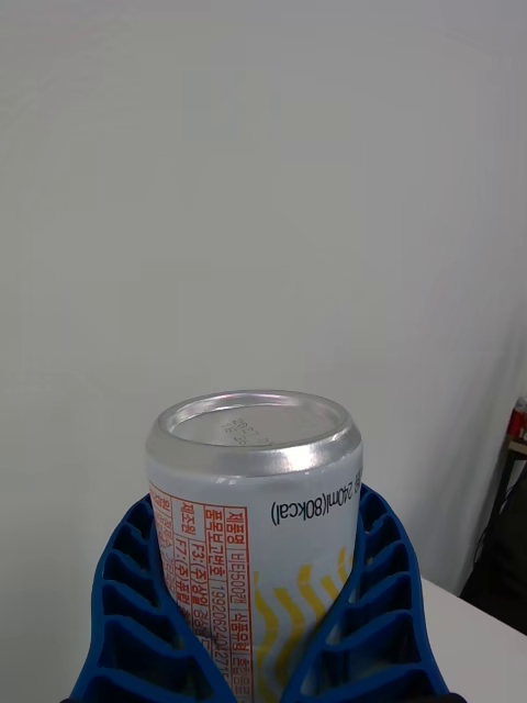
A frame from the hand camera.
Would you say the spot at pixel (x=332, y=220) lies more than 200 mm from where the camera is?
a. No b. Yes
b. Yes

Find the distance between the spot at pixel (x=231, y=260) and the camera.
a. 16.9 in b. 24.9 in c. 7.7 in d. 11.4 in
d. 11.4 in

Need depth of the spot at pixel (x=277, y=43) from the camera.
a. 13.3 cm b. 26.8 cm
b. 26.8 cm

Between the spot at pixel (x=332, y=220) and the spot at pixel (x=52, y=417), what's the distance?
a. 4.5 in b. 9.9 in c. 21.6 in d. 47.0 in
b. 9.9 in

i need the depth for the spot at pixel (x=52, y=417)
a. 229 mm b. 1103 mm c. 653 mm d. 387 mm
a. 229 mm

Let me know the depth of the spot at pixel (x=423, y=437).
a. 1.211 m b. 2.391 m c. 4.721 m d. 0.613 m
d. 0.613 m

